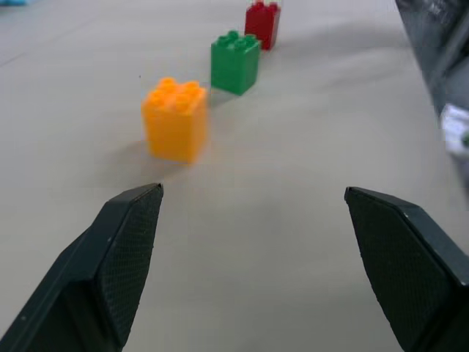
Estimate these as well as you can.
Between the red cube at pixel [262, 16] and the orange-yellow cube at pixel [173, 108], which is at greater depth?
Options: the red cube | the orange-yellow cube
the red cube
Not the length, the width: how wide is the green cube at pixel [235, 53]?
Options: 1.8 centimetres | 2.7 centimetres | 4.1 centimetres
4.1 centimetres
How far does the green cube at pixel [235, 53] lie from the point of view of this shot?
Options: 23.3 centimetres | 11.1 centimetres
23.3 centimetres
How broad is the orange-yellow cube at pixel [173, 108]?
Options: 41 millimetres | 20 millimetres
41 millimetres
